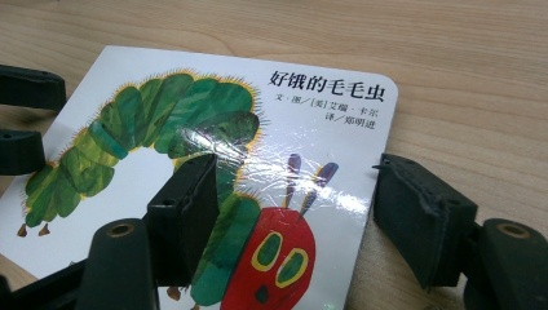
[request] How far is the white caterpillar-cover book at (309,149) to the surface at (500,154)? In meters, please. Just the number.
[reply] 0.070
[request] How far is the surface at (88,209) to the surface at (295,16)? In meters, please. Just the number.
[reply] 0.149
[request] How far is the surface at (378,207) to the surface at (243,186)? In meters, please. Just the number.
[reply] 0.051
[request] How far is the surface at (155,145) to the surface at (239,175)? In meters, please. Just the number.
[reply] 0.049
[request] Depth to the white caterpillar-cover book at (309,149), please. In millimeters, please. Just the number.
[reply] 113
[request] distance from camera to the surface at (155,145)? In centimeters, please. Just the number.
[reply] 13.4
